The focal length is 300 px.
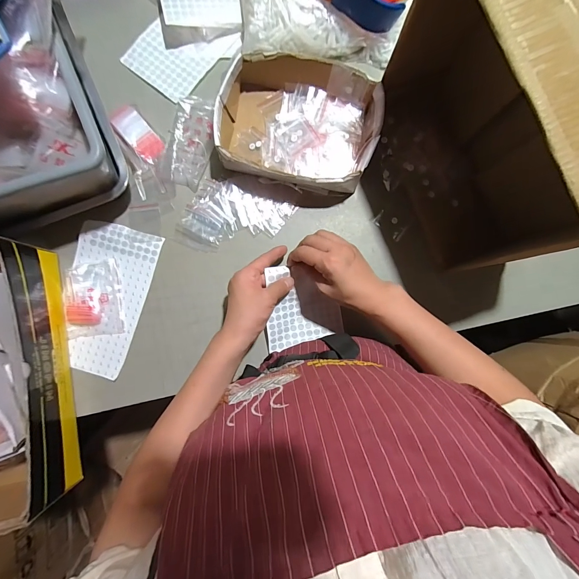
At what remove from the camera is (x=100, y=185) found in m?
0.439

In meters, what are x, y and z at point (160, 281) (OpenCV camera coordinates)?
(-0.204, -0.013, 0.478)

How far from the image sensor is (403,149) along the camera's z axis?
0.496m

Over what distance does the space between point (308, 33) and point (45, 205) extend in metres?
0.475

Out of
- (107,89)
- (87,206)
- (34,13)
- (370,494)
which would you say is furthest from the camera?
(107,89)

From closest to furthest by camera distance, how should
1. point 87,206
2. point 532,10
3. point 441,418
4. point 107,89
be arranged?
point 441,418 → point 532,10 → point 87,206 → point 107,89

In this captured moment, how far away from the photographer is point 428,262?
484mm

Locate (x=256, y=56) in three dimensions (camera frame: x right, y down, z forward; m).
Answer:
(-0.050, -0.347, 0.449)

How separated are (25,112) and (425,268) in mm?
571

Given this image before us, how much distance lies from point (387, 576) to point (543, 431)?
0.226m

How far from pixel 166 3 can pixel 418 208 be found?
512 mm

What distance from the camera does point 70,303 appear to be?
0.458 metres

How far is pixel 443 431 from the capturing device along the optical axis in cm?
18.8

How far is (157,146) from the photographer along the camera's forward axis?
48.3 cm

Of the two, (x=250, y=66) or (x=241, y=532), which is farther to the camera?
(x=250, y=66)

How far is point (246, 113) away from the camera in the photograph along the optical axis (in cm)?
50.1

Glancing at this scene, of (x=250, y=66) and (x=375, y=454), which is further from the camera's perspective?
(x=250, y=66)

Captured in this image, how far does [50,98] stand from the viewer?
363mm

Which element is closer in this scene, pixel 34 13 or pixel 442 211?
pixel 34 13

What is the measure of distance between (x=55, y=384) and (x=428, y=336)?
0.505 metres

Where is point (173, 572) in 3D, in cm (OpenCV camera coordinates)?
(-6.7, 16.4, 17.5)

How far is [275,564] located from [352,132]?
1.729 ft

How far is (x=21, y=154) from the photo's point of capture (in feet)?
1.192
